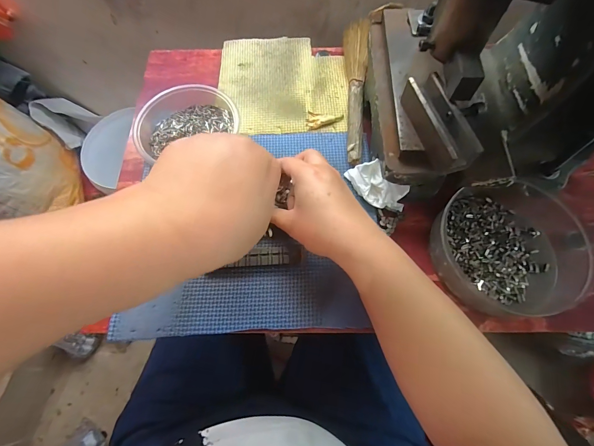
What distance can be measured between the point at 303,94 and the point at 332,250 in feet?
0.825

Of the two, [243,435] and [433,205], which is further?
[433,205]

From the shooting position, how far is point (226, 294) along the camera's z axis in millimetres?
313

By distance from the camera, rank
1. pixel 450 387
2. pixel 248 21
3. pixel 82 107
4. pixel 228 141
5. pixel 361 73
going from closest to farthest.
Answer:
pixel 228 141 → pixel 450 387 → pixel 361 73 → pixel 248 21 → pixel 82 107

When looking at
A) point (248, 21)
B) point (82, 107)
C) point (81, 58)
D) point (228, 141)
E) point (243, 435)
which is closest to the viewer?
point (228, 141)

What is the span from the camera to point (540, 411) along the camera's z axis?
234mm

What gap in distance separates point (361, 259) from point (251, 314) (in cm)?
13.1

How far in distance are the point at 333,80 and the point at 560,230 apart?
1.063 feet

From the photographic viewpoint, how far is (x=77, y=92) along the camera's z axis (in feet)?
2.946

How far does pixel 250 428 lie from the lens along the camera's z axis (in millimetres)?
310

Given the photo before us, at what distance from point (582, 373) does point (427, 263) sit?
3.216 ft

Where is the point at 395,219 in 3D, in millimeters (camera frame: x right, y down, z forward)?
(108, -4, 334)

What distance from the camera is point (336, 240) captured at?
0.247m

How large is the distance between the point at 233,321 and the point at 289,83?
0.314 meters

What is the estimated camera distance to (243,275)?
319mm

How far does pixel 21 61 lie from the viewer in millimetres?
783

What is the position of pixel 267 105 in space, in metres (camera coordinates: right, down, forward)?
(-0.039, -0.157, 0.404)

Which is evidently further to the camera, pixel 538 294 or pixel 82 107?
pixel 82 107

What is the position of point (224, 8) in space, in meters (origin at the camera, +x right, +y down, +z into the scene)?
(-0.138, -0.408, 0.576)

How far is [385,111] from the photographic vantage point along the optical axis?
311 mm

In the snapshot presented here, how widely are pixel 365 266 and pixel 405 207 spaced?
14.0 centimetres

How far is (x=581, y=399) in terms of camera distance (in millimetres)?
887

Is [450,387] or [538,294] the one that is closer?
[450,387]
